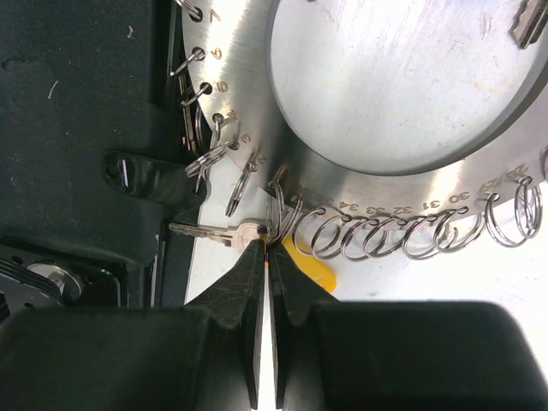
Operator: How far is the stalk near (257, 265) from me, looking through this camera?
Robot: stalk not visible
Operator: What's the distance from my viewpoint to the yellow key near (312, 267)?
Robot: 0.160 metres
